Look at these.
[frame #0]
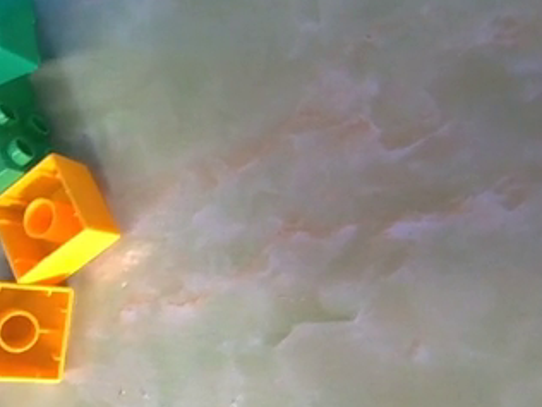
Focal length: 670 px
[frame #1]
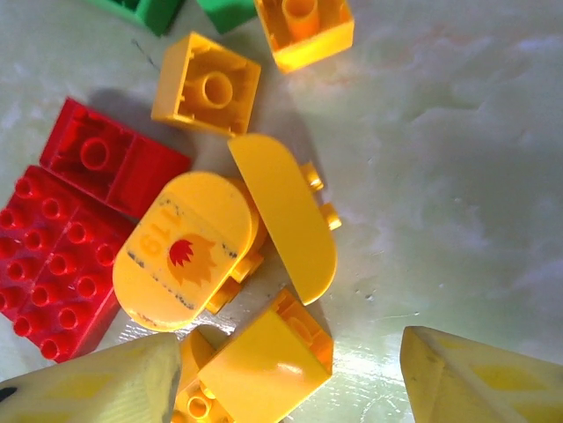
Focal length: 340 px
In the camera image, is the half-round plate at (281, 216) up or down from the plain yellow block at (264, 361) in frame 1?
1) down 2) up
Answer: 2
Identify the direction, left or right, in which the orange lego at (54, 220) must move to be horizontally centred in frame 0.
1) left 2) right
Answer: 2
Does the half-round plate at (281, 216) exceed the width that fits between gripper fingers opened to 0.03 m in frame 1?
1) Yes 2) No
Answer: 2
